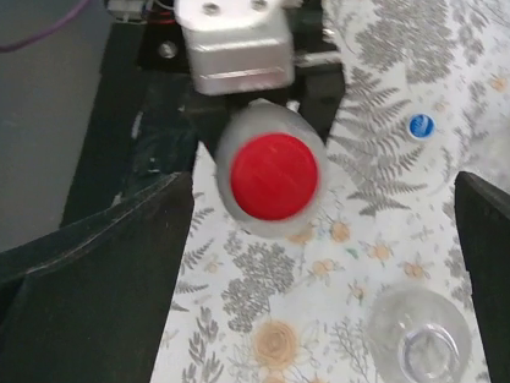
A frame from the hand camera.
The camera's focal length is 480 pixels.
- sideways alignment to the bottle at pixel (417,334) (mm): right 82
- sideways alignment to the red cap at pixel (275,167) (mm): left 16
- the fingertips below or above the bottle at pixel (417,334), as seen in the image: above
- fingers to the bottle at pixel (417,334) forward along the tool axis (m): 0.05
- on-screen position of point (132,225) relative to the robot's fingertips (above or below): below
